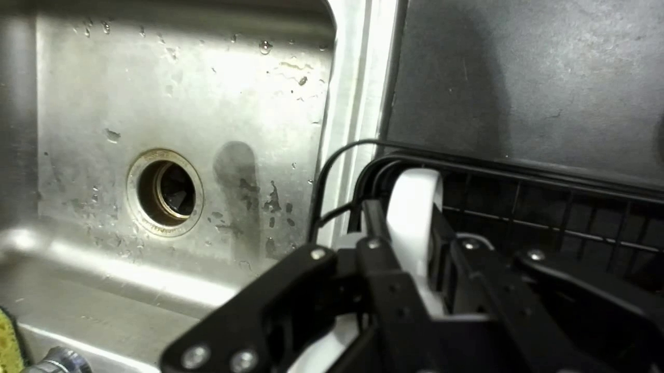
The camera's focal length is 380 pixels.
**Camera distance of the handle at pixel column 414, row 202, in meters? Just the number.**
0.156

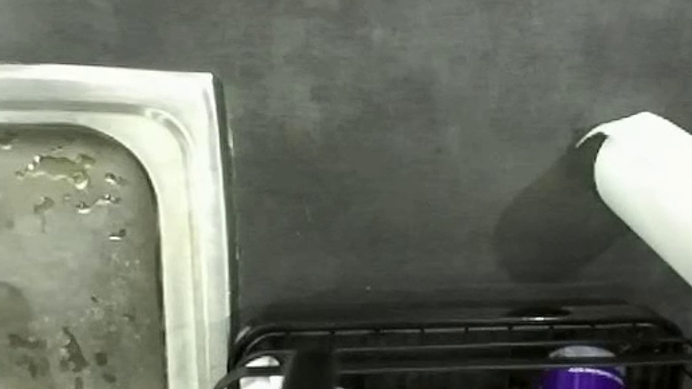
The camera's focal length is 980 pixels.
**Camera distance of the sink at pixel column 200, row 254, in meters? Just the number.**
0.599

